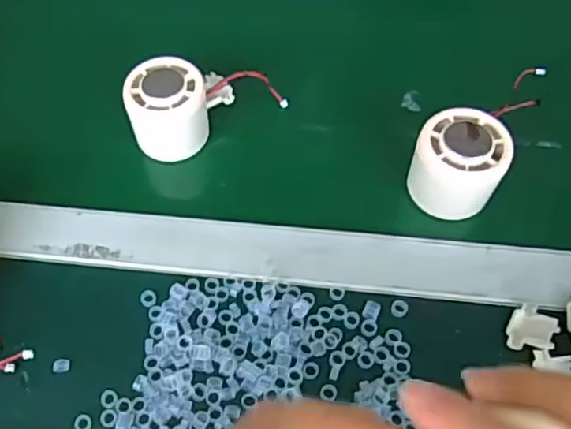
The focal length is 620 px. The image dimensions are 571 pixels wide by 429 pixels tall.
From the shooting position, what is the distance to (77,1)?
2.519ft

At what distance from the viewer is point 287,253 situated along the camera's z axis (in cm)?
41.2

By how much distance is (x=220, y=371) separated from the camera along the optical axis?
0.367 meters

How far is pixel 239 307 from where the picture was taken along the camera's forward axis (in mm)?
387

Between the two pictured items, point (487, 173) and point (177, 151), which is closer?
point (487, 173)

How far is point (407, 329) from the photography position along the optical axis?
38.7cm

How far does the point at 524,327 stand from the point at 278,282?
0.149m

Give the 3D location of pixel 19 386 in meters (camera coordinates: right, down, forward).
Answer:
(-0.160, 0.103, 0.361)

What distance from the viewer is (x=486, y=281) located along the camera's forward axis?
16.13 inches

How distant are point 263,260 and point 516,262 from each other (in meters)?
0.160

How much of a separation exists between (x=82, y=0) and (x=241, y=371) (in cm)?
59.6

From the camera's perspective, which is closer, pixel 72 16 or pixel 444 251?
pixel 444 251

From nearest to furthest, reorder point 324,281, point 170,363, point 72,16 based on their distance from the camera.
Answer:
point 170,363
point 324,281
point 72,16

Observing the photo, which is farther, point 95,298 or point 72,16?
point 72,16

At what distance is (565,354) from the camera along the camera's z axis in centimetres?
37.2

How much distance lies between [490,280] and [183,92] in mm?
235

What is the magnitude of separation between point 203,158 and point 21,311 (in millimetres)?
182

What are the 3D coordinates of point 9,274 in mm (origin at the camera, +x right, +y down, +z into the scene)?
(-186, 40, 401)

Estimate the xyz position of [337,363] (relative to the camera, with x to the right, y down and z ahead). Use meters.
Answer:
(0.030, 0.088, 0.374)

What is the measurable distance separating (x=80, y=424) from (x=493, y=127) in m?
0.310

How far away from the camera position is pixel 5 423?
35.0 centimetres

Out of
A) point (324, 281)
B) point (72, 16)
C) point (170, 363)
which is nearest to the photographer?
point (170, 363)

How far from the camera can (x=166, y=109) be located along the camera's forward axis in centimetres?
40.9
